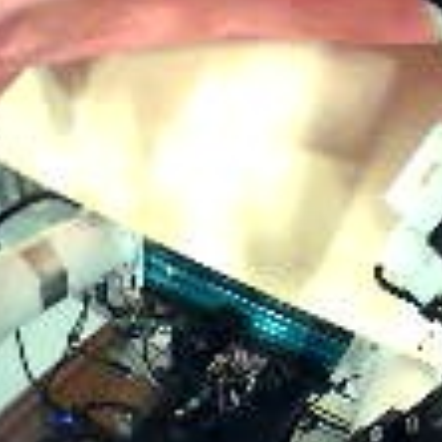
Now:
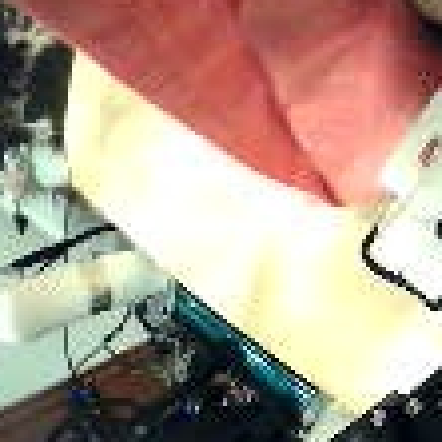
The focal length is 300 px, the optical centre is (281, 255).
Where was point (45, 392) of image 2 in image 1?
[7, 409]
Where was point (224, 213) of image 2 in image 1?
[220, 128]
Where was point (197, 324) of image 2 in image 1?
[180, 294]
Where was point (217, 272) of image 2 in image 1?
[213, 215]
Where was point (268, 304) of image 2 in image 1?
[297, 244]
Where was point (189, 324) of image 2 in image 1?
[167, 296]
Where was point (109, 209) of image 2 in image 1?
[41, 168]
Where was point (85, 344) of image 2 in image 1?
[45, 344]
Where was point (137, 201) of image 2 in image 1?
[79, 145]
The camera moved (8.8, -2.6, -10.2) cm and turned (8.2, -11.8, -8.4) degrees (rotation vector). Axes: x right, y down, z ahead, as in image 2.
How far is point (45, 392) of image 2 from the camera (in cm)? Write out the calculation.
In image 1: (7, 409)
Lens distortion: too large to triangulate
Depth by eye ≈ 130.2 cm
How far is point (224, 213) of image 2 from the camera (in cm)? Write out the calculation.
In image 1: (220, 128)
Lens distortion: too large to triangulate
Depth by eye ≈ 38.5 cm
